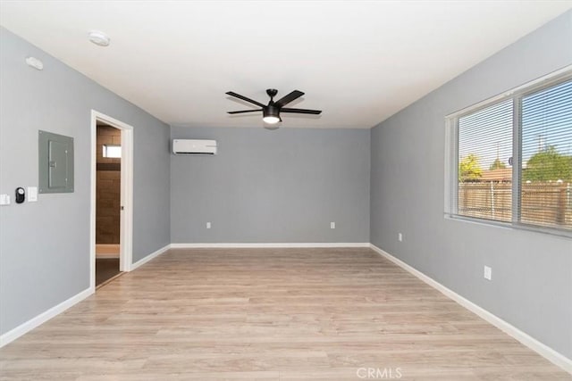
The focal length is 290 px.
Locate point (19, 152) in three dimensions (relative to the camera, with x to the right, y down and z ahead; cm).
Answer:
(-217, -31, 239)

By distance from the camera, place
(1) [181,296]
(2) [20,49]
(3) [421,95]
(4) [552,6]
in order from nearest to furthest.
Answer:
(4) [552,6] → (2) [20,49] → (1) [181,296] → (3) [421,95]

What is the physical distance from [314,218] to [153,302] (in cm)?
364

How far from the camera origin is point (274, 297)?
10.8 ft

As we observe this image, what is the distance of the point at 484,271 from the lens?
277 centimetres

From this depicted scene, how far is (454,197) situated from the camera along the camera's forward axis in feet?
11.2

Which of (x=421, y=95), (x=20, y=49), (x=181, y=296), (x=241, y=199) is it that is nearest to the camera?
(x=20, y=49)

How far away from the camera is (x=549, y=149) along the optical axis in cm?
220

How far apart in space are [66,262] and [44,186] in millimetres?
827

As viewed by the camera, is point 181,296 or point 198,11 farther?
point 181,296

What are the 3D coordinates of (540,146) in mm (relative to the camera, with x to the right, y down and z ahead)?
(1965, -338, 2271)

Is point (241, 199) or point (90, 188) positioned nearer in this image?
point (90, 188)

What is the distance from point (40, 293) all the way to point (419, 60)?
4.08m

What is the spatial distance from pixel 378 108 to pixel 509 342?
132 inches

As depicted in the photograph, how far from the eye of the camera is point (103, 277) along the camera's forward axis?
395 cm

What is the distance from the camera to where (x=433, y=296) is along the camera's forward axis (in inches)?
131

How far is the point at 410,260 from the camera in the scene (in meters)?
4.27

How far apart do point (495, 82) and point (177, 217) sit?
18.0 ft

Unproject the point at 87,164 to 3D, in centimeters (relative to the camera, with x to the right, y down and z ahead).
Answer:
(-220, -29, 326)

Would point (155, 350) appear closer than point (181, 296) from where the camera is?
Yes

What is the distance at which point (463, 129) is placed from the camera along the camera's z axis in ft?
10.7

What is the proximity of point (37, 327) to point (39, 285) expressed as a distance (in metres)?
0.36

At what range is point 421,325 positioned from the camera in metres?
2.63
